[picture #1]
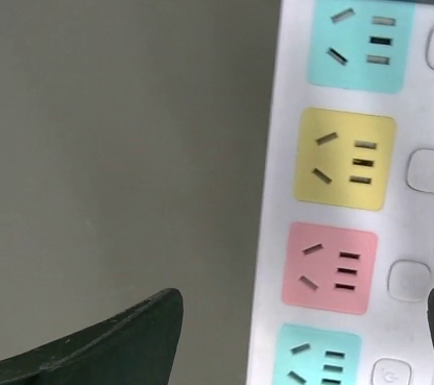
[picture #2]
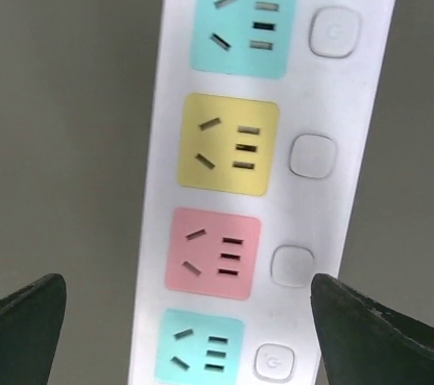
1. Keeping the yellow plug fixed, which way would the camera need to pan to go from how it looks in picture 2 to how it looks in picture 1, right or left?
Left.
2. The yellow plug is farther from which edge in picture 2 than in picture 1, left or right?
Right.
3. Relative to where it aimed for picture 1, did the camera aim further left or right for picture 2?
Right.
